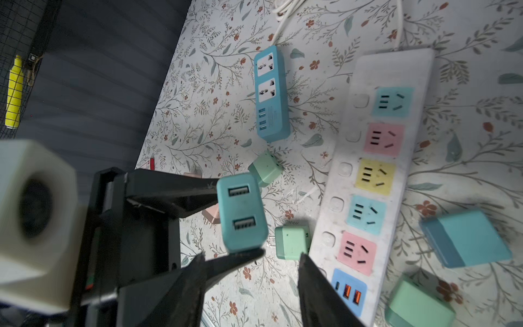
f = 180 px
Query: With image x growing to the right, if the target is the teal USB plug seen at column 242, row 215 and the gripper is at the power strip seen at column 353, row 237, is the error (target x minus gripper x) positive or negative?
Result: negative
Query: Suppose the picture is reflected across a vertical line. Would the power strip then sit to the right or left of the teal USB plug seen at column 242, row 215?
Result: left
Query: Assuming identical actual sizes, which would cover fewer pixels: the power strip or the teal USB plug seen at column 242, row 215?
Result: the power strip
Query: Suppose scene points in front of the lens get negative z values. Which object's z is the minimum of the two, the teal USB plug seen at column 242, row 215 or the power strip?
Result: the power strip
